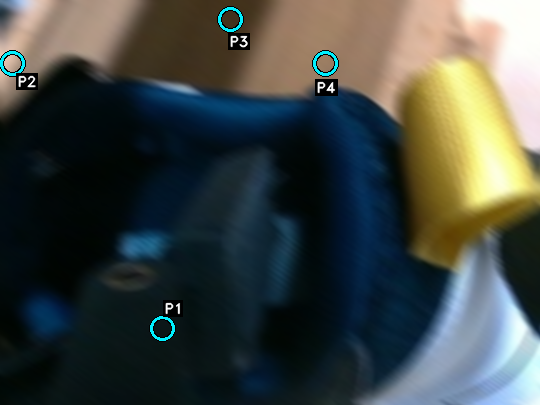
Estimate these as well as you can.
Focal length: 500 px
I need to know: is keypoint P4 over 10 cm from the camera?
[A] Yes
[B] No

A

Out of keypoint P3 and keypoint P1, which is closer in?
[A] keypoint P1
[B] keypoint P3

A

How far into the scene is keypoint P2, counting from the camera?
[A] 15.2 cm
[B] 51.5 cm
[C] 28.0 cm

C

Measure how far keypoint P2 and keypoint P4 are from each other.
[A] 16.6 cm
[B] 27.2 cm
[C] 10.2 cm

A

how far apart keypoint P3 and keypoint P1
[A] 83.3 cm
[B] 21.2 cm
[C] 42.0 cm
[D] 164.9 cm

B

